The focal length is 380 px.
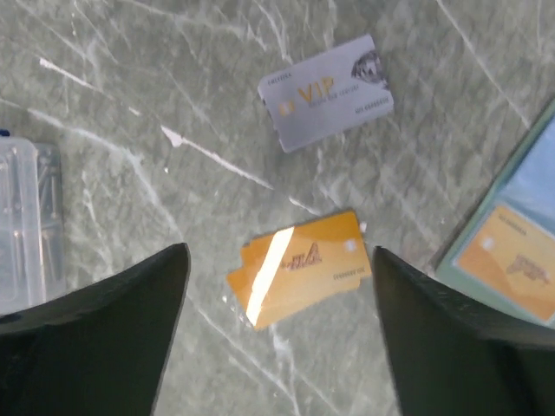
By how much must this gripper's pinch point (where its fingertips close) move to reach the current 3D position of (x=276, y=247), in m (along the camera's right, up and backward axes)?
(-0.002, -0.013, -0.148)

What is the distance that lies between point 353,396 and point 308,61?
0.272 m

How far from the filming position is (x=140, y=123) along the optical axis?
301 mm

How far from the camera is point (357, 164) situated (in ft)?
0.927

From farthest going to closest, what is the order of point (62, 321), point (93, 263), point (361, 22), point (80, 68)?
point (93, 263) → point (80, 68) → point (361, 22) → point (62, 321)

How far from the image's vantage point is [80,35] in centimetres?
29.6

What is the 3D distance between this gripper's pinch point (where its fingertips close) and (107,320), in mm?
74

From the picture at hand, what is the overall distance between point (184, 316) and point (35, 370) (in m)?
0.268

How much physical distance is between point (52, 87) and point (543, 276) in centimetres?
40.9

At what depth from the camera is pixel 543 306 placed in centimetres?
27.5

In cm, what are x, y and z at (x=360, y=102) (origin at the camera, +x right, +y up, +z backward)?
(6.1, 7.7, -27.1)

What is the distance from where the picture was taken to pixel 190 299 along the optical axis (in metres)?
0.318

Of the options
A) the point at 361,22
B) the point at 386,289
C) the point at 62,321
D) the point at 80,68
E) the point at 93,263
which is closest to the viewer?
the point at 62,321

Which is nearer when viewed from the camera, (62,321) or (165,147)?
(62,321)

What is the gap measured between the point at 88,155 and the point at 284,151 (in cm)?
16.0

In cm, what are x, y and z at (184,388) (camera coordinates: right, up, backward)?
(-8.2, -16.0, -33.2)

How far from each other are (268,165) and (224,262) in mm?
87

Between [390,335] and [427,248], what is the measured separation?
0.185m

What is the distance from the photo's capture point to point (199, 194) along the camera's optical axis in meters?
0.303

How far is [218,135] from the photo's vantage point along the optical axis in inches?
11.56

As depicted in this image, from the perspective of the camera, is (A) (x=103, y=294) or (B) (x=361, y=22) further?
(B) (x=361, y=22)

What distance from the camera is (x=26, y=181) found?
11.26 inches

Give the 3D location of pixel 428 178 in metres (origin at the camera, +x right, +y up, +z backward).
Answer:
(0.114, 0.023, -0.277)

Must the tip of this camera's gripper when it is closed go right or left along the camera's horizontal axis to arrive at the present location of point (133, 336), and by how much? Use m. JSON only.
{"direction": "left", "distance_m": 0.039}

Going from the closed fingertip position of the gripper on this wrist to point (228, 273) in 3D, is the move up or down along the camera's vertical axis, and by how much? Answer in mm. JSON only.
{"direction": "down", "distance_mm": 35}

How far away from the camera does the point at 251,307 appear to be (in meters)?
0.310

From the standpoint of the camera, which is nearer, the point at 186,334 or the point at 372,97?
the point at 372,97
